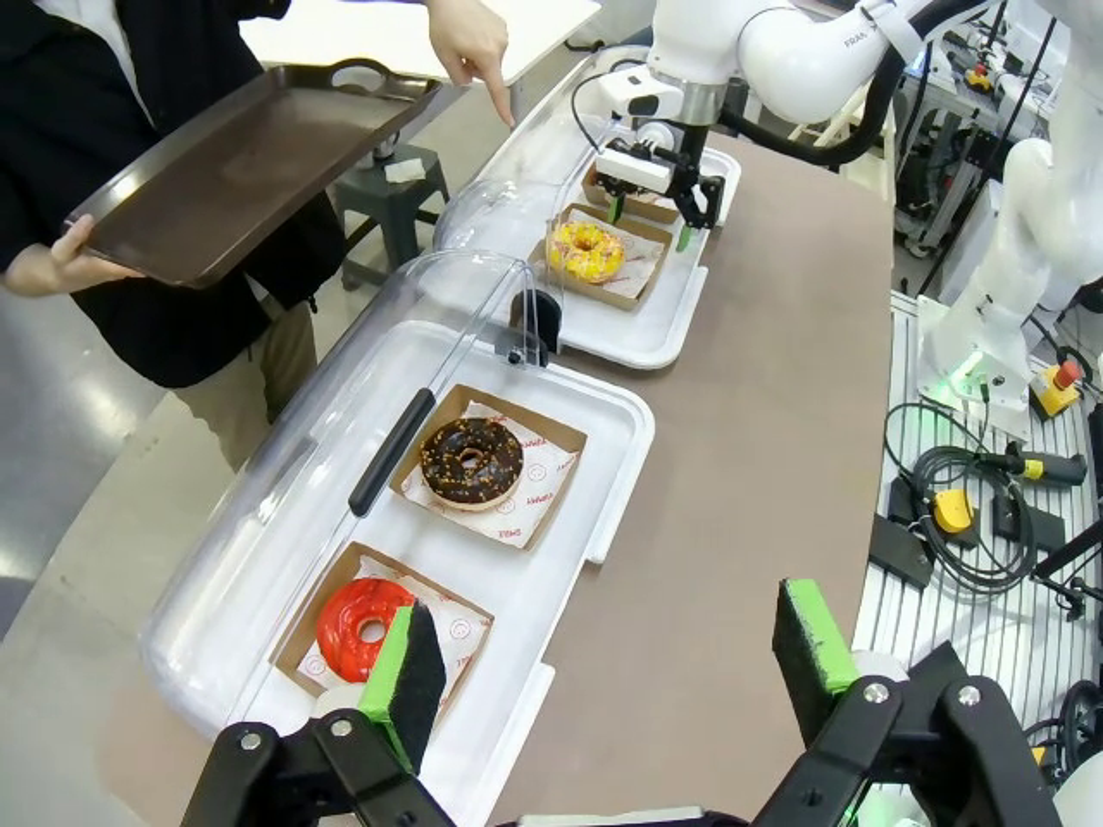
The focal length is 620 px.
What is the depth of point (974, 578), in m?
0.66
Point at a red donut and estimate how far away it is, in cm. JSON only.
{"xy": [373, 598], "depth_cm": 48.6}
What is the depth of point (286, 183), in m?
0.48
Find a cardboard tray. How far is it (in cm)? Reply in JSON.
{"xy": [560, 435], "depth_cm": 59.4}
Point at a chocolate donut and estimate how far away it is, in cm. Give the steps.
Position in the image: (473, 460)
Edge pixels: (421, 464), (523, 464)
Apparent size = 523 - 421 = 102 px
Real size: about 9.3 cm
Depth = focal length * real size / apparent size = 620 * 9.3 / 102 = 56.5 cm
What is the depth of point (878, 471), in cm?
61.0
